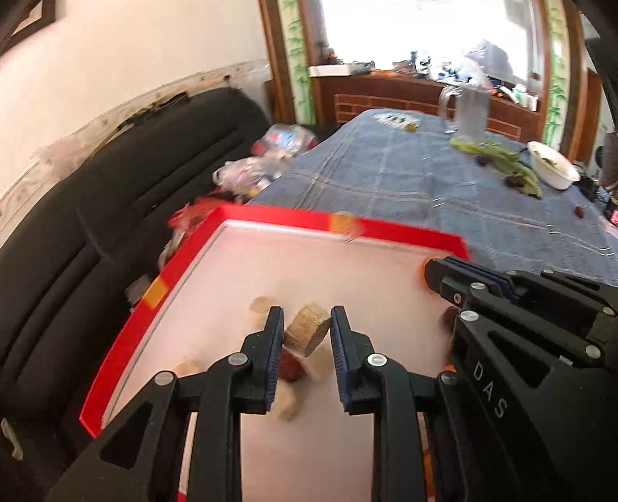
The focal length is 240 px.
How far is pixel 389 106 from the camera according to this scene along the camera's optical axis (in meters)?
0.98

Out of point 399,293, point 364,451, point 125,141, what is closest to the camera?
point 364,451

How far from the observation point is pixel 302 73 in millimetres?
1180

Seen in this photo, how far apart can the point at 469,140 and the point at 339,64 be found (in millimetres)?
896

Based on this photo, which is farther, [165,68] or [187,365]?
[165,68]

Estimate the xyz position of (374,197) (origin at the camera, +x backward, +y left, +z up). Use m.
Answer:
(-0.305, -0.085, 0.070)

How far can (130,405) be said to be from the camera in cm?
4.7

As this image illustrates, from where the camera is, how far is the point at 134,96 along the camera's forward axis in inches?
27.38

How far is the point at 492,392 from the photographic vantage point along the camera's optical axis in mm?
39

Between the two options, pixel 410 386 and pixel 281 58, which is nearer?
pixel 410 386

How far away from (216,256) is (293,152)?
0.78 meters

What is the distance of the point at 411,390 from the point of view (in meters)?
0.06

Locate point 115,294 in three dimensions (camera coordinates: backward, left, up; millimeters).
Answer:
(-575, 600, -135)

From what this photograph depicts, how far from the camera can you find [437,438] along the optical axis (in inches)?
1.78

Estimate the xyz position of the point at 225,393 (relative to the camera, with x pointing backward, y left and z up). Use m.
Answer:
(-0.058, 0.023, -0.040)

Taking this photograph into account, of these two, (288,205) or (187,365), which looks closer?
(187,365)

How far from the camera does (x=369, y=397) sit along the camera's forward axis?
0.06 metres

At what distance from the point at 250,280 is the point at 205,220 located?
84 mm

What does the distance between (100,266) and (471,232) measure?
2.931 feet

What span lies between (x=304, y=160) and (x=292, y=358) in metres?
0.33

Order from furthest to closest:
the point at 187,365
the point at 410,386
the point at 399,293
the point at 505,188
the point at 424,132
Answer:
the point at 424,132 → the point at 505,188 → the point at 399,293 → the point at 187,365 → the point at 410,386

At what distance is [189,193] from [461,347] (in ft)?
3.06

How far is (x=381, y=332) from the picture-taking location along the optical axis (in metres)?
0.17
